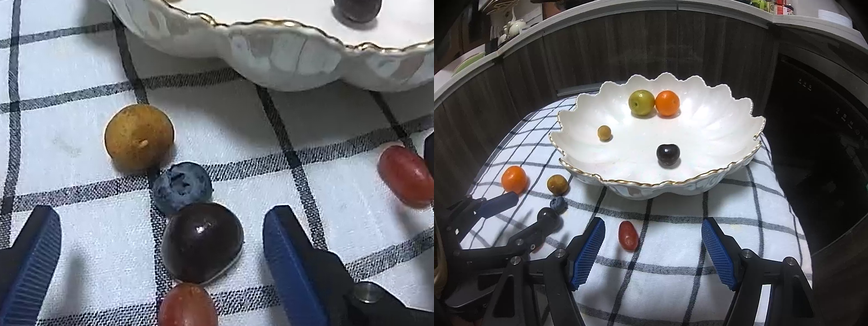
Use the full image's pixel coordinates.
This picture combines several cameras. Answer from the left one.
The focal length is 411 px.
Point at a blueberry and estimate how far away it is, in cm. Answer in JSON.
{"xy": [182, 188], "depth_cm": 14.4}
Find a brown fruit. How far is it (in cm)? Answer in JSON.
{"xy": [139, 137], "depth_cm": 15.2}
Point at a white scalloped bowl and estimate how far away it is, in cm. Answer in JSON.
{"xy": [420, 54], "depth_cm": 11.6}
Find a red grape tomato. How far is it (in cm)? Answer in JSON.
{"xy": [407, 175], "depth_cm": 14.2}
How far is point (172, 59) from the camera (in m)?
0.207
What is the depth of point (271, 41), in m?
0.122
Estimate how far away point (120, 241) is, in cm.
14.5
